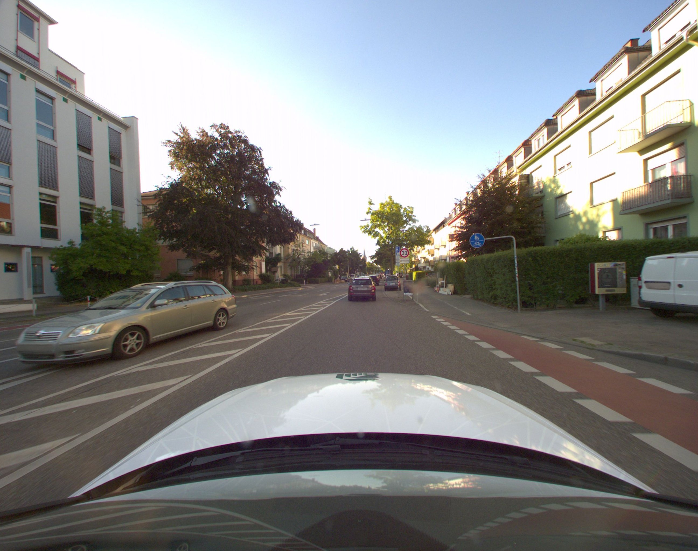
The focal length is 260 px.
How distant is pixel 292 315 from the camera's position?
1032cm

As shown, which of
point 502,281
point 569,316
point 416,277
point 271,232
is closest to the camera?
point 569,316

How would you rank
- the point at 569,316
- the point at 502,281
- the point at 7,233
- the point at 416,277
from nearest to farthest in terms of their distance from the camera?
the point at 569,316
the point at 502,281
the point at 7,233
the point at 416,277

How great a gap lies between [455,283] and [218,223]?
824 inches

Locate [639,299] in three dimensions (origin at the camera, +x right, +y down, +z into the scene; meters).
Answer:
(8.19, 0.72, 7.47)

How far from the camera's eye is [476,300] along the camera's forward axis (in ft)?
48.3

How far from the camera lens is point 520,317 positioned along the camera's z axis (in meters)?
8.89

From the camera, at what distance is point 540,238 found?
20.6 metres

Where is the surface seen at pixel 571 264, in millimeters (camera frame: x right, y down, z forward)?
(8166, -337, 9825)

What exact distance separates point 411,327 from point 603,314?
251 inches

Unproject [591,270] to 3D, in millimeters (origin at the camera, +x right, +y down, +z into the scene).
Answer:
(8021, -107, 8816)

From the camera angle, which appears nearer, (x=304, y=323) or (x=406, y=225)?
(x=304, y=323)

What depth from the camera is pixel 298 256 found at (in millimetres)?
53235

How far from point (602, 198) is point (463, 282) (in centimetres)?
871

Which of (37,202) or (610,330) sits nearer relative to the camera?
(610,330)

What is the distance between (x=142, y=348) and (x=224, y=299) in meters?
2.79

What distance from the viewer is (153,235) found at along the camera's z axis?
763 inches

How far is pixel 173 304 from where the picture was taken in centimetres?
622

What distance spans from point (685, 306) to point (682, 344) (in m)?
2.12

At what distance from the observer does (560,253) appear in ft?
32.1

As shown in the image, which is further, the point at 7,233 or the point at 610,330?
the point at 7,233

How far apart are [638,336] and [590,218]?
13200 mm

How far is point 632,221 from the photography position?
42.4 feet
